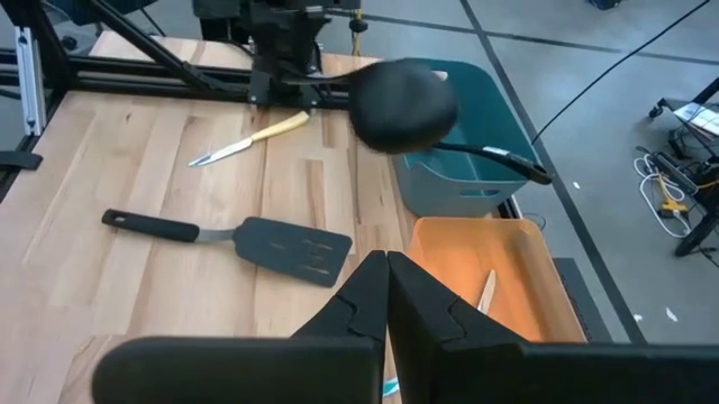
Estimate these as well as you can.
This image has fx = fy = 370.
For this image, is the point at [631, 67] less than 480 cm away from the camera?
yes

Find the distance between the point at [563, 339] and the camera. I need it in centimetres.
46.0

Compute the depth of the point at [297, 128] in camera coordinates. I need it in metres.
0.644

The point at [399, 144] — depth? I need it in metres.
0.281

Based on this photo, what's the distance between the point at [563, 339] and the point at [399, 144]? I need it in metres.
0.364

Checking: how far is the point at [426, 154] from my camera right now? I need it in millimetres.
660

